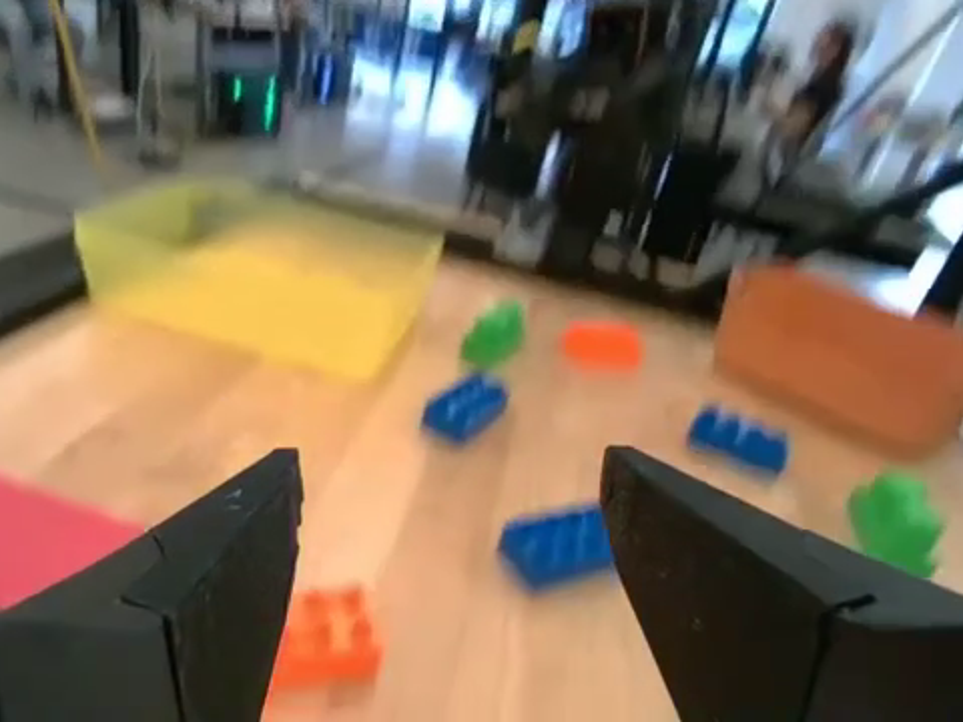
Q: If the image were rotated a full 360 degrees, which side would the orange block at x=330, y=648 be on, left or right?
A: left
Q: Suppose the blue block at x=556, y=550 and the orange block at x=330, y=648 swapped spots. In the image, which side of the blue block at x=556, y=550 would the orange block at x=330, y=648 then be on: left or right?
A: right
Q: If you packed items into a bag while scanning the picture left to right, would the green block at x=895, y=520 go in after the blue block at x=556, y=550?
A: yes
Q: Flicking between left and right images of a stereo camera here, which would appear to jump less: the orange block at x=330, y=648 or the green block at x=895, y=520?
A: the green block
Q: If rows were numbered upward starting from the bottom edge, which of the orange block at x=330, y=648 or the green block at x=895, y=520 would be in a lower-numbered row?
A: the orange block
